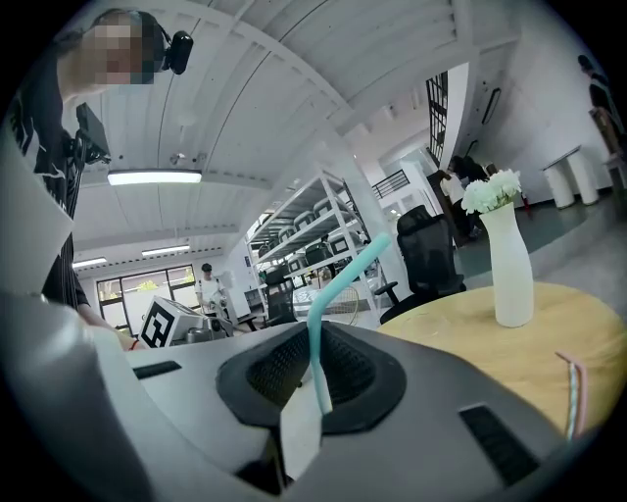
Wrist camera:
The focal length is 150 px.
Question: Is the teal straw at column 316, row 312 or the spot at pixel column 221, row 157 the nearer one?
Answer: Looks like the teal straw at column 316, row 312.

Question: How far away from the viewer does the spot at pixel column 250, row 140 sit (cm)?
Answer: Approximately 168 cm.

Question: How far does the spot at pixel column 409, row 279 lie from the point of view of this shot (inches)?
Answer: It's about 46 in away.

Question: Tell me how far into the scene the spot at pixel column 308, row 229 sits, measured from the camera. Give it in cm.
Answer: It's roughly 162 cm from the lens.

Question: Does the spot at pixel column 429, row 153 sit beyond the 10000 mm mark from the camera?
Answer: No

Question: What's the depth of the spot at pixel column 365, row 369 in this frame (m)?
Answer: 0.06 m.

